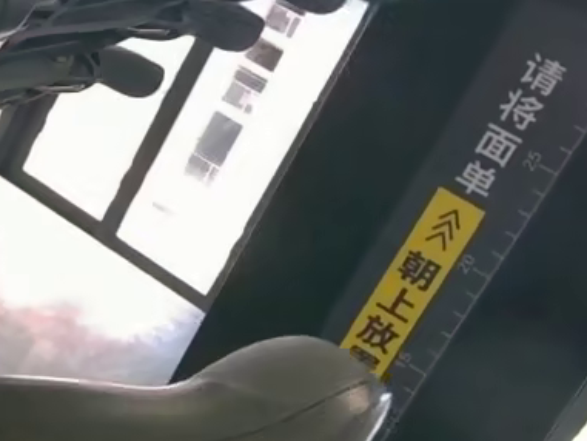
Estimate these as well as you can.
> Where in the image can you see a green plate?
I can't answer that: there isn't a green plate in the photo.
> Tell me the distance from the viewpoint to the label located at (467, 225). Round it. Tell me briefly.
From where the picture was taken, the label located at (467, 225) is about 19 cm away.
